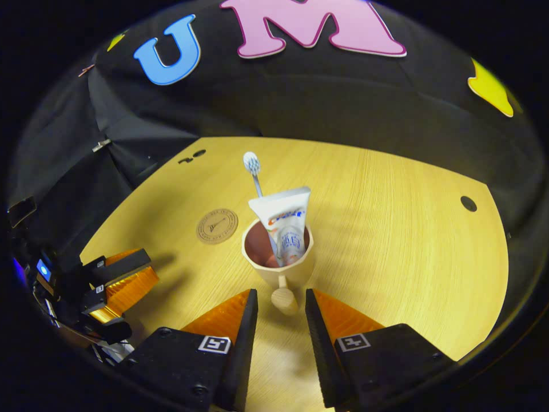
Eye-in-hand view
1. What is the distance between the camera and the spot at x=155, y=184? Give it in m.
About 0.546 m from the camera.
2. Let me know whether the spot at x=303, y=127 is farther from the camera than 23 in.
nope
